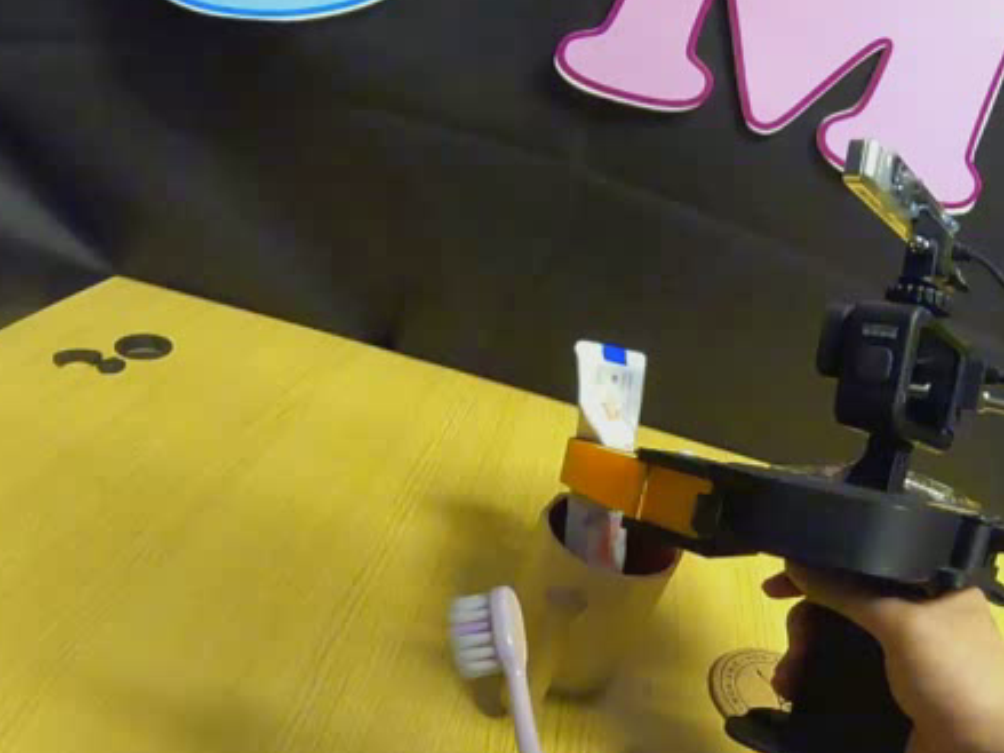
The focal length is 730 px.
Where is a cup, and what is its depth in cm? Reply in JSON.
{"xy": [586, 607], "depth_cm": 34.0}
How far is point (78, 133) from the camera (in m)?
0.51
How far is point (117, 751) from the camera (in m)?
0.27
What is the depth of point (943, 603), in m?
0.21
